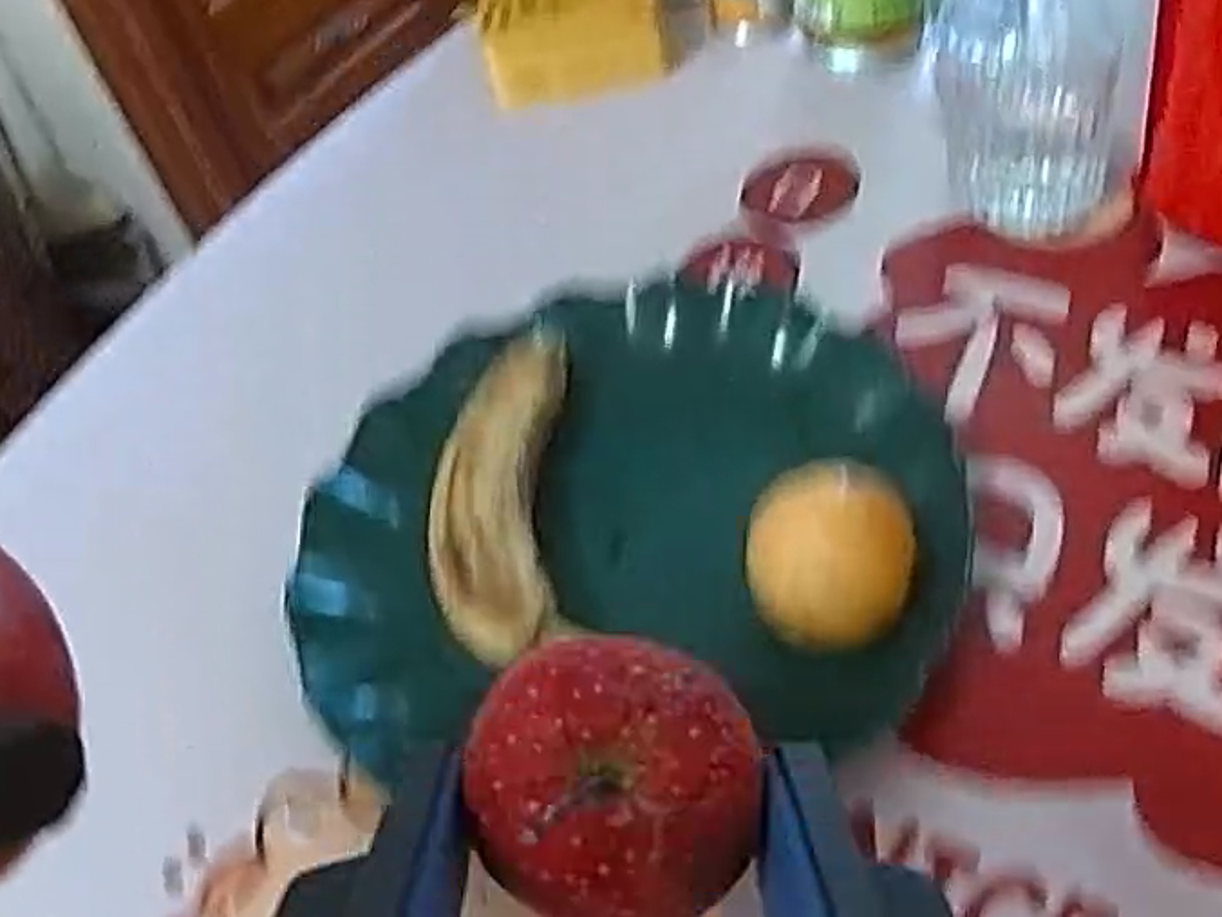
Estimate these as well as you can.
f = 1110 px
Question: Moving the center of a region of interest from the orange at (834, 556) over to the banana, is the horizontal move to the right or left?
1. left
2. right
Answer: 1

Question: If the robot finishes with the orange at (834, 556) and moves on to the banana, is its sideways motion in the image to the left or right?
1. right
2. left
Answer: 2

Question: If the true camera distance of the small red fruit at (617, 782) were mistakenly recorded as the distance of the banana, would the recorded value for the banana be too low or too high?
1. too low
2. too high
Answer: 1

